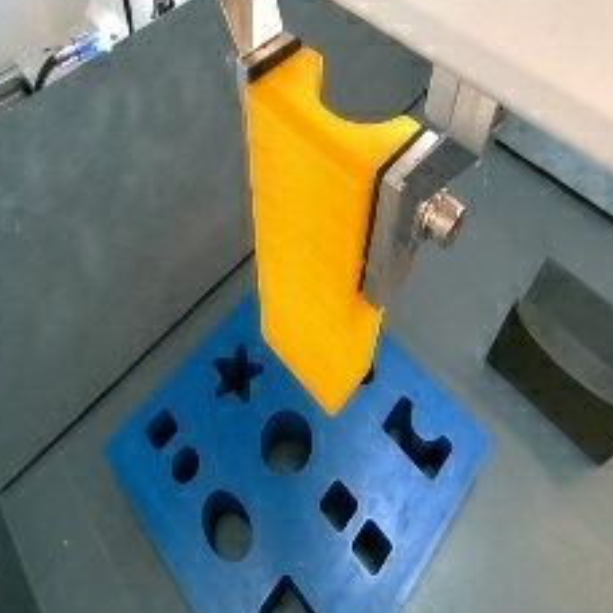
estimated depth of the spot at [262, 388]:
0.360 metres
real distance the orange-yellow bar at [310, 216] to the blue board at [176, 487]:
0.254 metres
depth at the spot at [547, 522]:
0.358 metres
